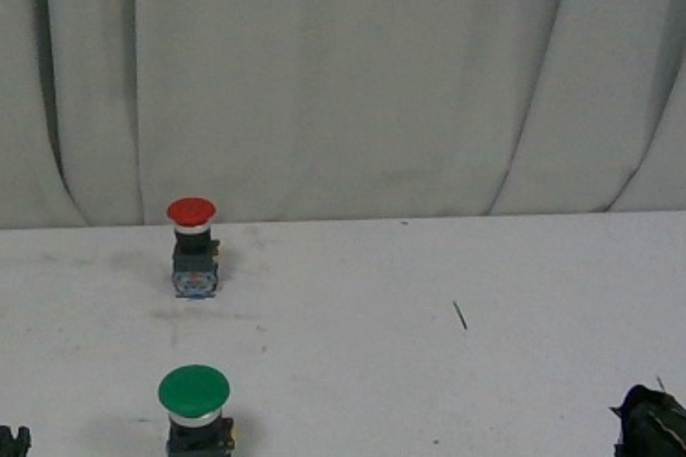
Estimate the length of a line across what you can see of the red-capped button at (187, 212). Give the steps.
True size ~ 3.7 cm
Edge pixels: (167, 212), (215, 212)
Apparent size = 215 - 167 = 48 px
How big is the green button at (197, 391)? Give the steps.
True size ~ 3.6 cm
Edge pixels: (159, 391), (228, 391)
Apparent size = 228 - 159 = 69 px
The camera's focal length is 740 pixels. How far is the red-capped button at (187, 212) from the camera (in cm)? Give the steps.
Depth = focal length * true size / apparent size = 740 * 3.7 / 48 = 57.0 cm
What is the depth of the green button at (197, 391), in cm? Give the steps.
Depth = focal length * true size / apparent size = 740 * 3.6 / 69 = 38.6 cm
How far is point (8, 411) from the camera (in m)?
0.491
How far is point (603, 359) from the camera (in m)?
0.518
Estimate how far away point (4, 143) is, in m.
0.640
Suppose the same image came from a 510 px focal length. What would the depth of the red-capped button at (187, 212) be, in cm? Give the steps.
Depth = focal length * true size / apparent size = 510 * 3.7 / 48 = 39.3 cm
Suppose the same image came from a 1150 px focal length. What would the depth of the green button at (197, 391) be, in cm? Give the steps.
Depth = focal length * true size / apparent size = 1150 * 3.6 / 69 = 60.0 cm
